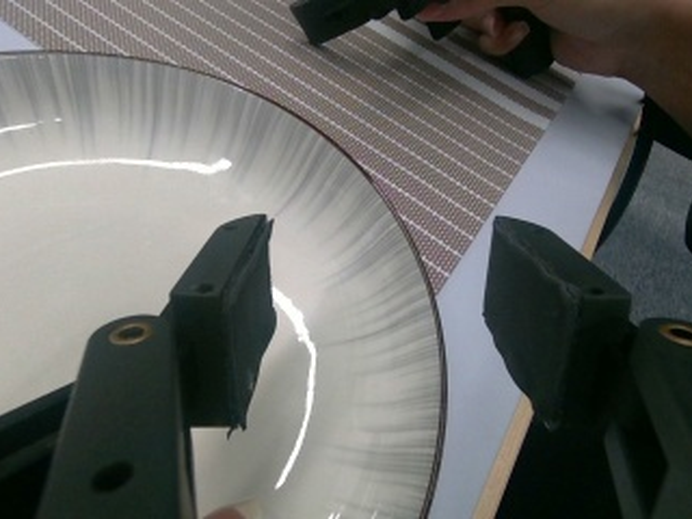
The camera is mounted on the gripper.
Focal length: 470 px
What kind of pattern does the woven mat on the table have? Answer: white stripes
Pixel (347, 418) is how far from the camera? Reply in plain English. Answer: That's 133 mm.
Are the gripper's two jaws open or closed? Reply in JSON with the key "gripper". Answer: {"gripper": "open"}
How far from the camera would you say pixel (478, 394) is? Reply in plain English. Answer: The depth is 167 mm.
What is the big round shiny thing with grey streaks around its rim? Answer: a plate
How much distance separates the camera from the plate seen at (55, 217)? Reply in plain English. Answer: It's 153 mm away.
Is the distance from the camera to pixel (411, 448) greater than the distance to pixel (74, 219)? Answer: no
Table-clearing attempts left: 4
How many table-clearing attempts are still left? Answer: 4 attempts
